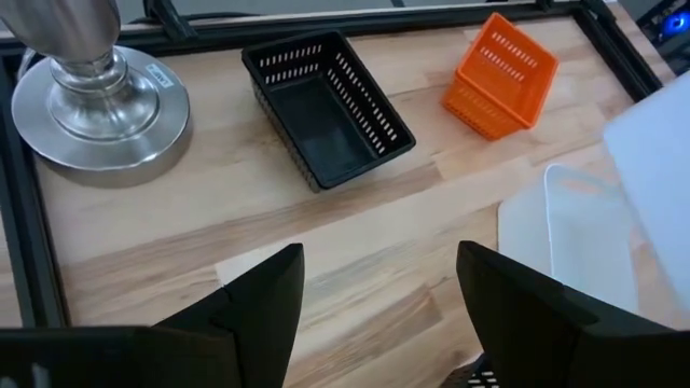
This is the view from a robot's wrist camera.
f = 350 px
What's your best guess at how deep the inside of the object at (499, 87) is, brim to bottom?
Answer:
about 5.5 centimeters
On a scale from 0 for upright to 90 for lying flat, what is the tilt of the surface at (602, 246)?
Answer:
about 8°
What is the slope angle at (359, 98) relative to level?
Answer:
about 82°
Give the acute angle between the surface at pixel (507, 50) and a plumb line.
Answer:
about 14°
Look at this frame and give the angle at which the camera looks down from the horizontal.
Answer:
about 61°
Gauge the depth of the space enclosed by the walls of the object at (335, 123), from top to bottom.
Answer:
about 5.6 centimeters
